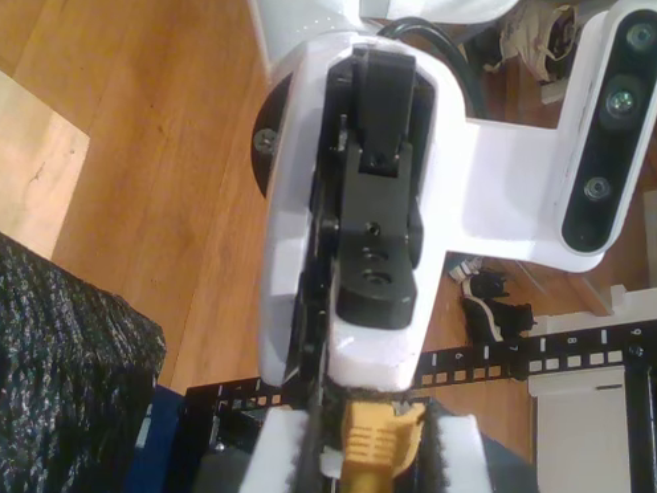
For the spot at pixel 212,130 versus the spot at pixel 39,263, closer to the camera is the spot at pixel 39,263.
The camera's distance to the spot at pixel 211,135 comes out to 2.43 m.
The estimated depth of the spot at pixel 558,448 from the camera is 4.52 m.
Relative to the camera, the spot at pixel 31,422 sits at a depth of 0.59 m.
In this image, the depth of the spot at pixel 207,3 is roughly 2.53 m.
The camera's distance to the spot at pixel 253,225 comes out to 2.53 m.
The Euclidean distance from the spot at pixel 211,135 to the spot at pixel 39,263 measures 1.84 m.
